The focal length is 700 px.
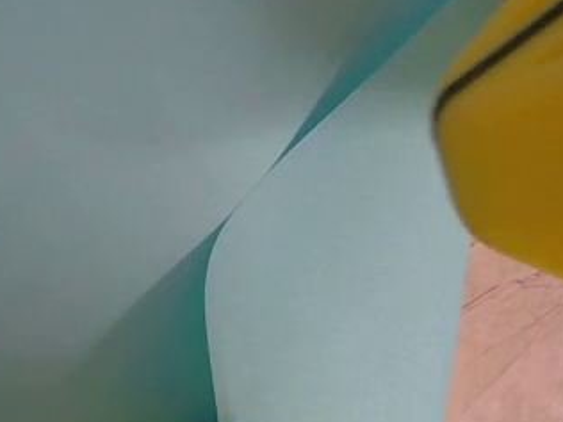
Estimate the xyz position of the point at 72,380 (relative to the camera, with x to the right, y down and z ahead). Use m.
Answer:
(-0.024, 0.020, 0.079)

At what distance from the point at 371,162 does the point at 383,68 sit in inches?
0.51

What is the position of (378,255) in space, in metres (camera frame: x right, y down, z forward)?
(0.014, 0.006, 0.103)

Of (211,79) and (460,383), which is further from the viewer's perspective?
(460,383)

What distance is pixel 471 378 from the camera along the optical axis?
12.3 cm

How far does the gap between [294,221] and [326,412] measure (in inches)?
1.21

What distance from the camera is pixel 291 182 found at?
9.2 centimetres

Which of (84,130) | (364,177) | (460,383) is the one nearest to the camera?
(84,130)

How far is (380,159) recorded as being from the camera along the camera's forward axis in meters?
0.10

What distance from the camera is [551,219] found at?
64 mm

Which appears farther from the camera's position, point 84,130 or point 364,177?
point 364,177

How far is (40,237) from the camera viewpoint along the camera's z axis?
73mm

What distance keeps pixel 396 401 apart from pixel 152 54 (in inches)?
2.67

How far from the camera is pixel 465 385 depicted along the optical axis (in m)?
0.12

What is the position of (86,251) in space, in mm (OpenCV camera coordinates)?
(-22, 5, 77)

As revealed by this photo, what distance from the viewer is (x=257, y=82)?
0.281ft

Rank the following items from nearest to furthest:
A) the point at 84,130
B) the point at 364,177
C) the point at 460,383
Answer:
the point at 84,130
the point at 364,177
the point at 460,383

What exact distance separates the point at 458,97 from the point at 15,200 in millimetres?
45

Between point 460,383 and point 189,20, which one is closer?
point 189,20

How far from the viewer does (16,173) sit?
71 mm

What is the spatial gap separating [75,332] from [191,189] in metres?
0.02

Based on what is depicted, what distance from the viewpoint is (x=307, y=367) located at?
10.0 cm
